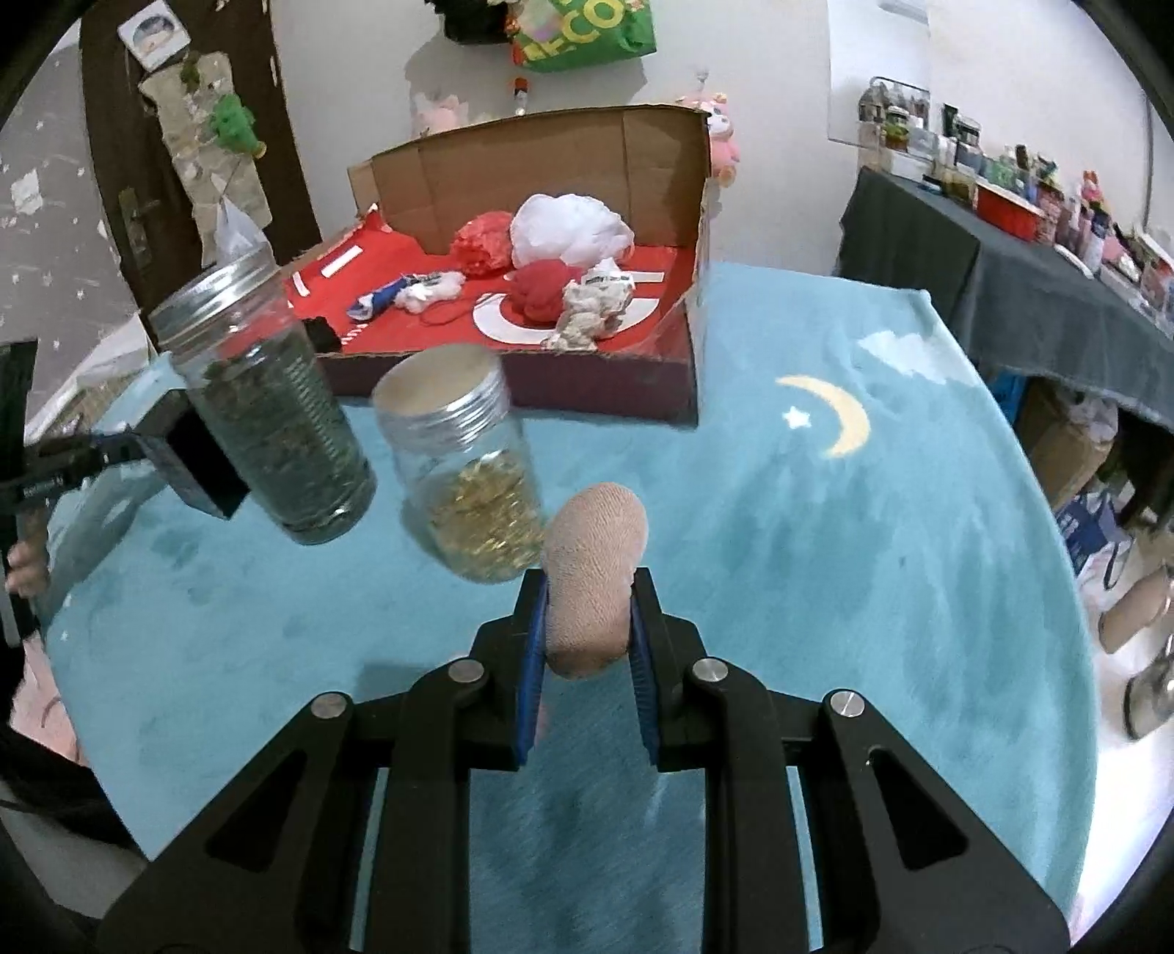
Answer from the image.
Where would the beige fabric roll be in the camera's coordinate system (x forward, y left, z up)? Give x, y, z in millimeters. [102, -2, -26]
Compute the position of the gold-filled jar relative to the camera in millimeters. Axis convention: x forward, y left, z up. [133, 34, -5]
